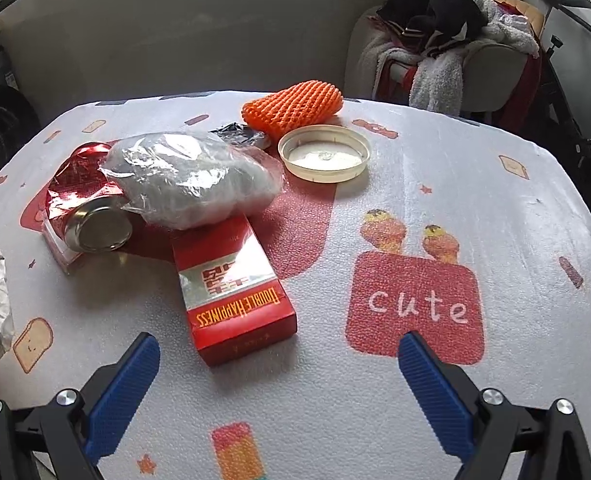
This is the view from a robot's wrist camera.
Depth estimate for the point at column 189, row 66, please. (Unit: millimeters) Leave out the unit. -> 939
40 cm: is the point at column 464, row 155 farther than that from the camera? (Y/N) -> N
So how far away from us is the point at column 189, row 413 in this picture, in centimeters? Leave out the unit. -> 13.5
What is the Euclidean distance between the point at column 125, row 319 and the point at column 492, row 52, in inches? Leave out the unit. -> 37.8
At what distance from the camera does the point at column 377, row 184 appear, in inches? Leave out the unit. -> 10.3
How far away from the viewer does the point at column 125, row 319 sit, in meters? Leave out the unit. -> 0.173
